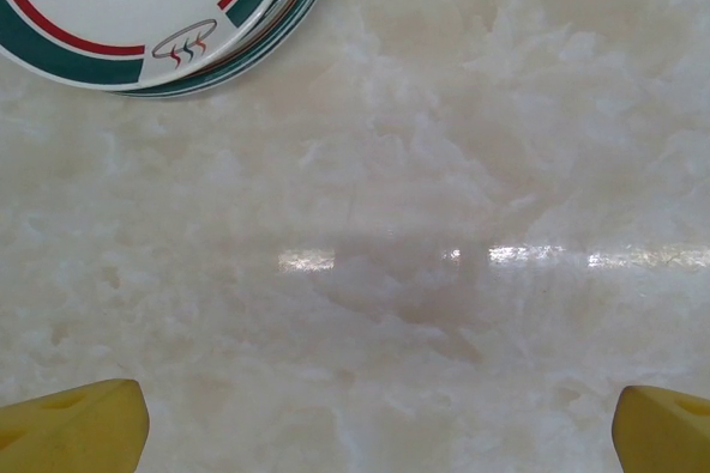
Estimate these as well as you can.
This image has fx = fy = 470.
In the image from the wrist camera, what shift lines the gripper up on the round plate @ (100, 16)? No need to be exact.
Needs 14 centimetres left and 7 centimetres up to point at the round plate @ (100, 16).

Still short of the round plate @ (100, 16) after the jaws advance 11 centimetres straight ahead? (yes/no)
Yes.

